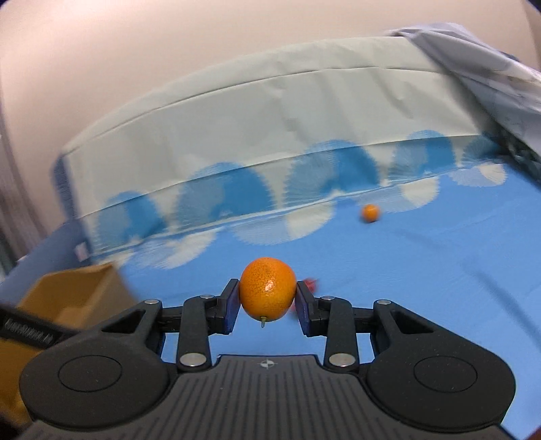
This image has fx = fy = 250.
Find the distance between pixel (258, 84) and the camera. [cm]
57.8 cm

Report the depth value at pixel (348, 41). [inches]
21.3 in

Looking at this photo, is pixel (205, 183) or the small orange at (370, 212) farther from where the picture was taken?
Pixel (205, 183)

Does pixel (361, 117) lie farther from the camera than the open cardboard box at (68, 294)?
Yes

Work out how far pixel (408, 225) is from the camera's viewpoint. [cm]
47.2 cm

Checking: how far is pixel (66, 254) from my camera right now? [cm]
57.8 cm

